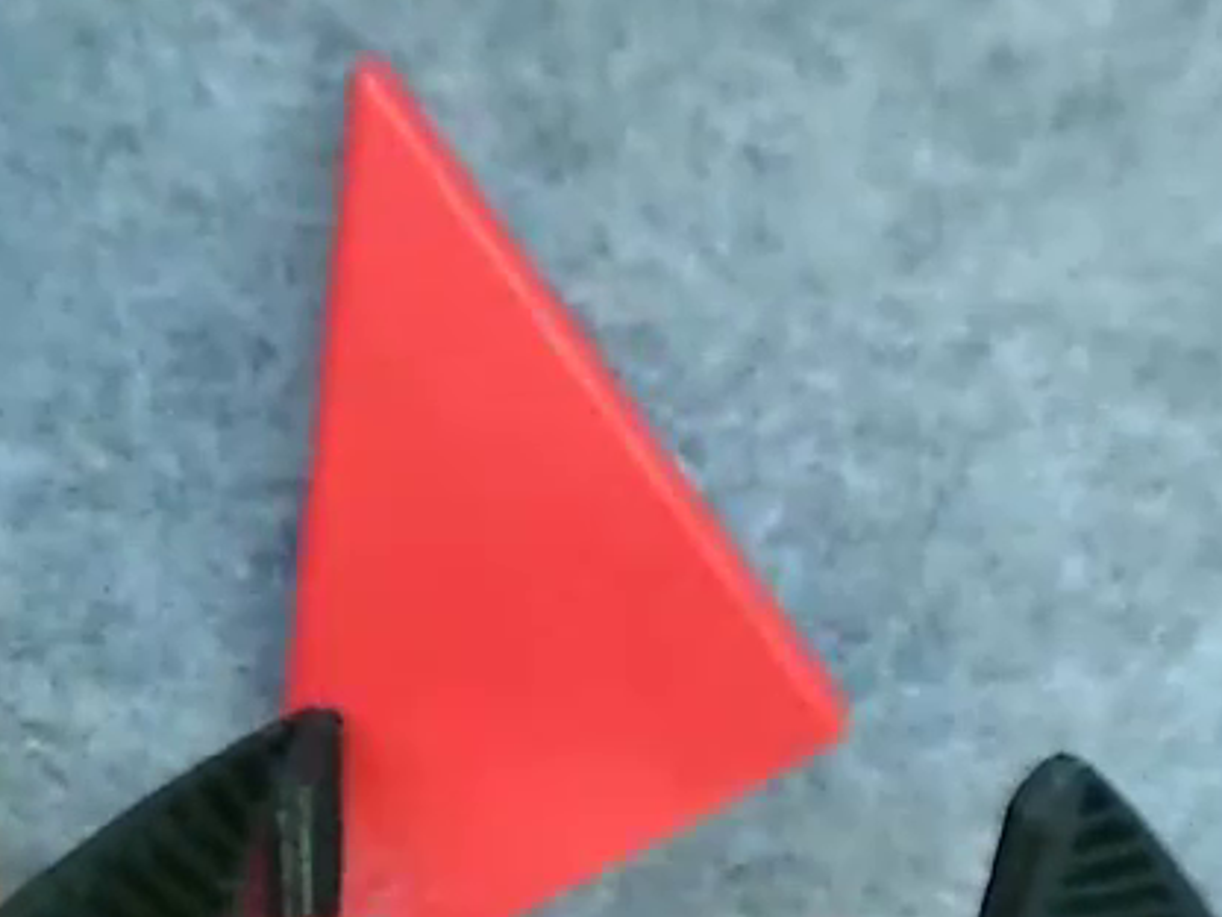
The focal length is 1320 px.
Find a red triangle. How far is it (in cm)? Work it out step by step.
Position in the image: (556, 665)
Endpoints: (299, 549), (754, 576)
Size in the image = sqrt((754 - 299)^2 + (576 - 549)^2) = 456 px
True size: about 4.0 cm
Depth = focal length * true size / size in the image = 1320 * 4.0 / 456 = 11.6 cm
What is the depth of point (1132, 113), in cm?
10.8
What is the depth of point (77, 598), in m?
0.125
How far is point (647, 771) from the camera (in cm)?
11.9
